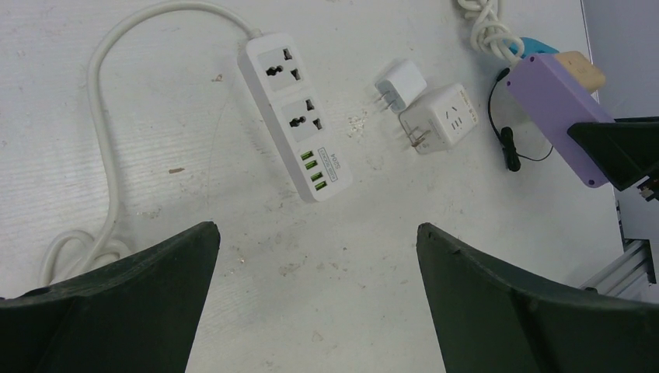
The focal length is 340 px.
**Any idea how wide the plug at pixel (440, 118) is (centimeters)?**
Probably around 7.6 centimeters.

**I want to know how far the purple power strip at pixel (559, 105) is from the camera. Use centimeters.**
35.9 centimeters from the camera.

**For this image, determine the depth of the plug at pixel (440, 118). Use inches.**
The camera is 13.9 inches from the plug at pixel (440, 118).

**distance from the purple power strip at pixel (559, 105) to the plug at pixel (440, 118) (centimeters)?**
Looks like 13.2 centimeters.

